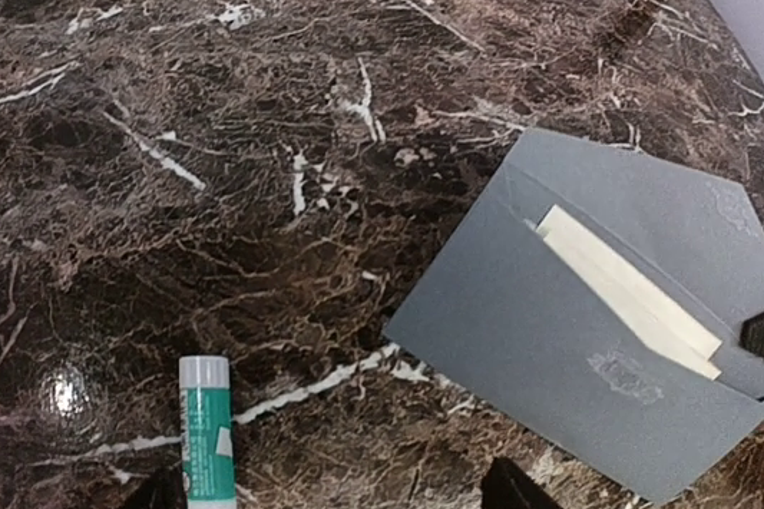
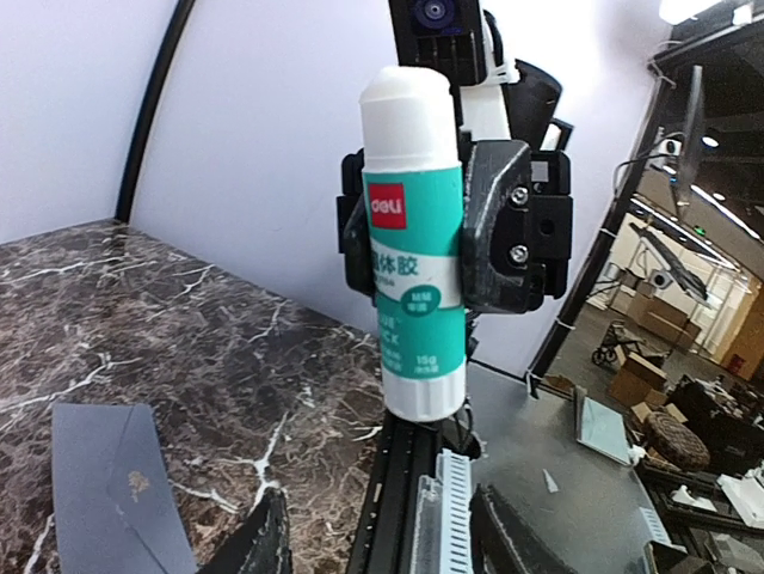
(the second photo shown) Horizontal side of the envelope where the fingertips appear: right
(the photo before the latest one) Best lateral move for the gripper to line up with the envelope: right.
